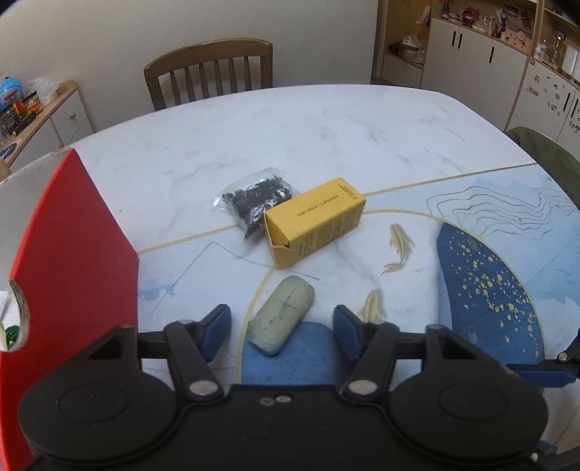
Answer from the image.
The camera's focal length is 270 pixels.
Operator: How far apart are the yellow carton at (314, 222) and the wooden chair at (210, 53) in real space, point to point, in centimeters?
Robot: 80 cm
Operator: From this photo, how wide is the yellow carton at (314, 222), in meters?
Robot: 0.04 m
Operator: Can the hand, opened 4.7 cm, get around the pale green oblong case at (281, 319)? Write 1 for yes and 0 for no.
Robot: 1
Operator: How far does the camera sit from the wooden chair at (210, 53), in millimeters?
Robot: 644 mm
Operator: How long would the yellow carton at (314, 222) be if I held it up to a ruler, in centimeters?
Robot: 7 cm
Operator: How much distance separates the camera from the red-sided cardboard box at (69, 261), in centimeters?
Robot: 9 cm
